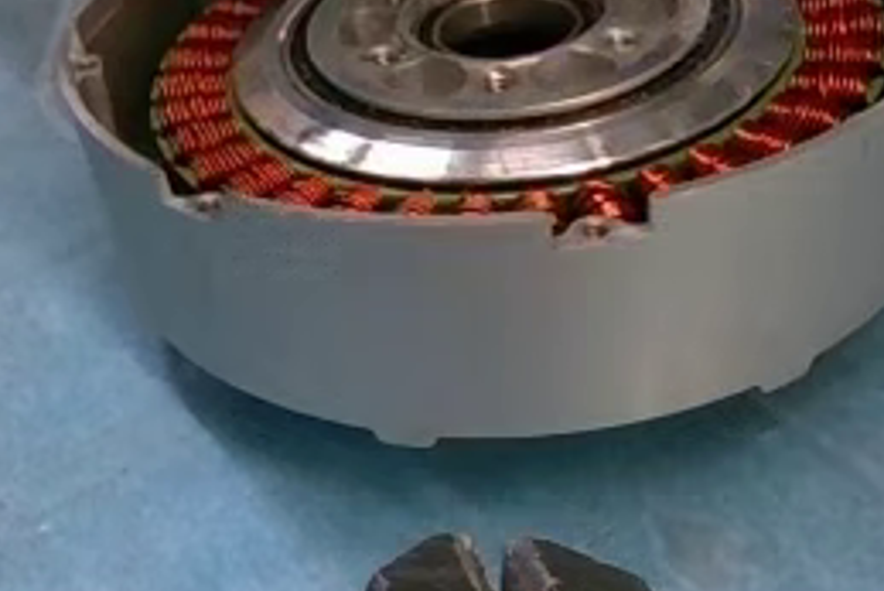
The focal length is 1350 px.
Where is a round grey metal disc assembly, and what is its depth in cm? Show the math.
Pixel: (633, 70)
Opposite edges: (239, 59), (798, 36)
Size in pixels = √((798 - 239)² + (59 - 36)²) = 559 px
Actual size ≈ 5.8 cm
Distance = focal length · actual size / size in pixels = 1350 · 5.8 / 559 = 14.0 cm
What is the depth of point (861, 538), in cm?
12.7
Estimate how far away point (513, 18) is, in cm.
15.2
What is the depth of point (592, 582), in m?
0.088
